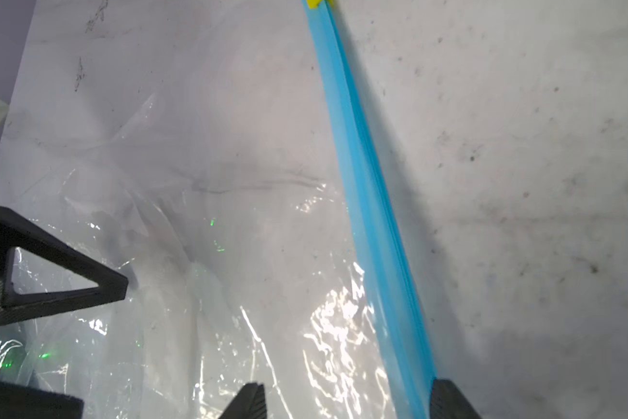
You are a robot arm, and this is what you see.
What lateral offset do the fingertips have to make up to be aligned with the thin light blue zipper strip located at (367, 183)?
1.1 cm to the right

Along the gripper's pointing direction, how far is the fingertip plane from the thin light blue zipper strip located at (367, 183)?
5.4 cm

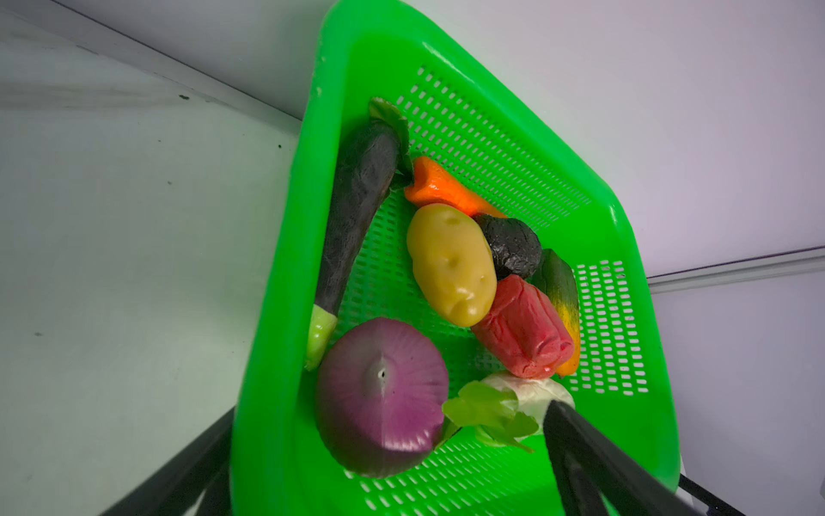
What lateral offset do the fingertips have to make up to be aligned with the orange carrot?
3.0 cm to the right

Along the gripper's pointing direction, how far is the fingertip plane from the red pepper?
12.2 cm

